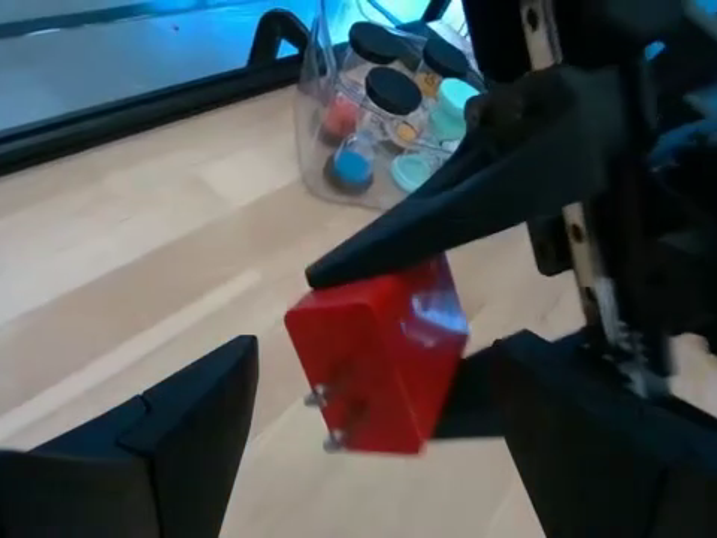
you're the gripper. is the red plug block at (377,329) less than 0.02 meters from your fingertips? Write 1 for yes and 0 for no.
1
